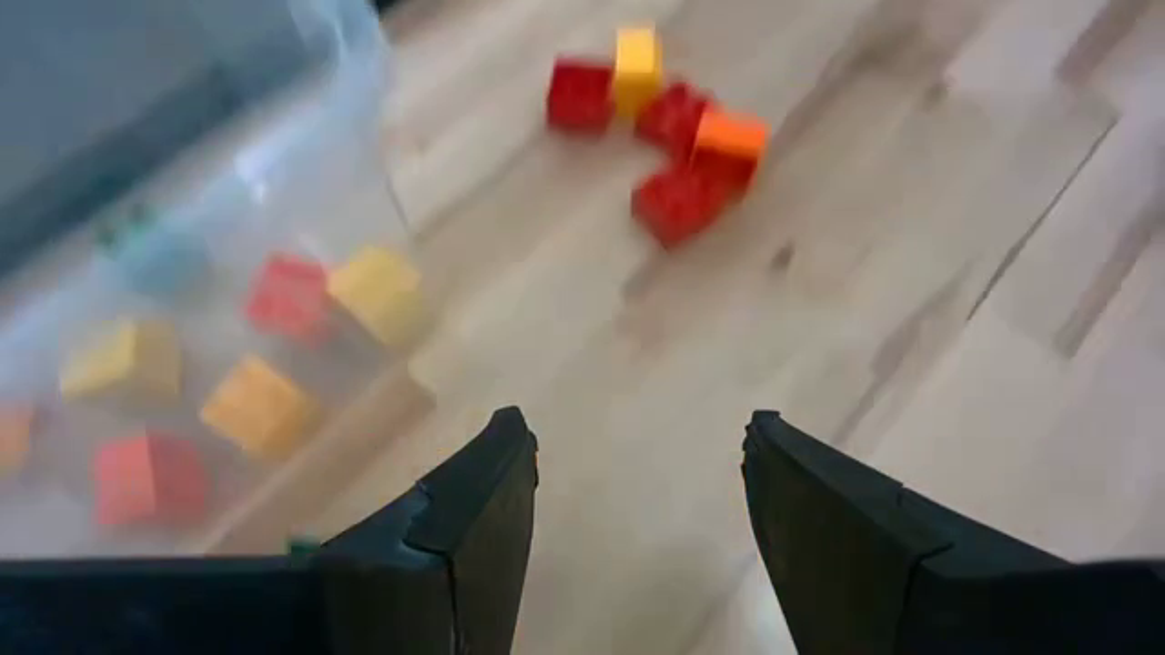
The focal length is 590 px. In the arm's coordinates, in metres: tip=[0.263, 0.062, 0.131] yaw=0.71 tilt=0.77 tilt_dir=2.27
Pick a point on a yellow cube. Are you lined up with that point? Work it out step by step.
Yellow cube: pixel (261, 410)
Spot straight below the gripper: (610, 523)
Gap right in the image ≈ -0.144 m
Gap up in the image ≈ 0.041 m
Image right, in the arm's axes = (cos(yaw), sin(yaw)) = (cos(0.71), sin(0.71)) = (0.758, 0.652)
Image up, in the arm's axes = (-sin(yaw), cos(yaw)) = (-0.652, 0.758)
Move = gap right × image right + gap up × image up = -0.144 × (0.758, 0.652) + 0.041 × (-0.652, 0.758) = (-0.136, -0.063) m
Target = tip + move = (0.263, 0.062) + (-0.136, -0.063) = (0.127, -0.001) m
Length of the move = √((-0.136)² + (-0.063)²) = 0.150 m
Lined up (within 0.02 m)? 0.150 ≥ 0.02, so no
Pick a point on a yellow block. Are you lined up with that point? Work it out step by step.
Yellow block: pixel (374, 284)
Spot straight below the gripper: (610, 523)
Gap right in the image ≈ -0.101 m
Gap up in the image ≈ 0.093 m
Image right, in the arm's axes = (cos(yaw), sin(yaw)) = (cos(0.71), sin(0.71)) = (0.758, 0.652)
Image up, in the arm's axes = (-sin(yaw), cos(yaw)) = (-0.652, 0.758)
Move = gap right × image right + gap up × image up = -0.101 × (0.758, 0.652) + 0.093 × (-0.652, 0.758) = (-0.137, 0.005) m
Target = tip + move = (0.263, 0.062) + (-0.137, 0.005) = (0.126, 0.067) m
Length of the move = √((-0.137)² + 0.005²) = 0.137 m
Lined up (within 0.02 m)? 0.137 ≥ 0.02, so no
